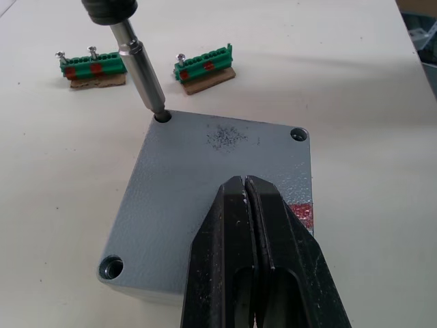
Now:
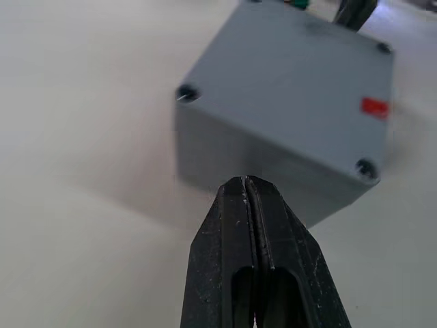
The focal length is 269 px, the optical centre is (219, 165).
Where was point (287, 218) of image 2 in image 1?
on the gripper
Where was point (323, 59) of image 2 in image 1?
[239, 166]
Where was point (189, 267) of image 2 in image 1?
on the gripper
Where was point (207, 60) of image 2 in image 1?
[127, 211]
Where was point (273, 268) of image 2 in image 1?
on the gripper
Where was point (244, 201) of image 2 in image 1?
on the gripper
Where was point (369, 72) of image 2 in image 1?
[284, 164]
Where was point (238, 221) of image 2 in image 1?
on the gripper
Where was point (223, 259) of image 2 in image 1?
on the gripper
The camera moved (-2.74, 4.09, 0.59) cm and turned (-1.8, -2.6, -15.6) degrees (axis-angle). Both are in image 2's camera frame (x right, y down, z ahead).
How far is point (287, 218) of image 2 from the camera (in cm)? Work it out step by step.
Match in image 1: it moves with the camera, so can't triangulate
Depth by eye ≈ 7.2 cm
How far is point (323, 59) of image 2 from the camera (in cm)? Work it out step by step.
Match in image 1: (239, 166)
Lens distortion: small
With the camera's turn undone = (239, 166) rotated by (1.8, 2.6, 15.6) degrees = (251, 165)
Parallax in y = 165 − 59 = 106 px
Pixels from centre = 165 − 165 = 0 px
Depth = (focal length × move down − pixels from centre × move ahead) / parallax = (269 × 4.09 − 0 × 0.59) / 106 = (1100.21 − 0) / 106 = 1100.21 / 106 = 10.4 cm
